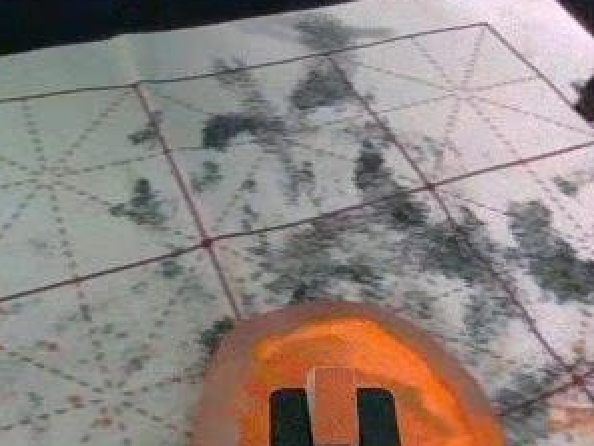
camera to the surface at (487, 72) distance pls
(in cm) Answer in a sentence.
Relative to the camera, the surface at (487, 72) sits at a depth of 38.8 cm.
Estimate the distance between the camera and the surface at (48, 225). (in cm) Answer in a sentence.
Relative to the camera, the surface at (48, 225) sits at a depth of 29.3 cm.
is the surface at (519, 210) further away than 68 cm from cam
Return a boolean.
false
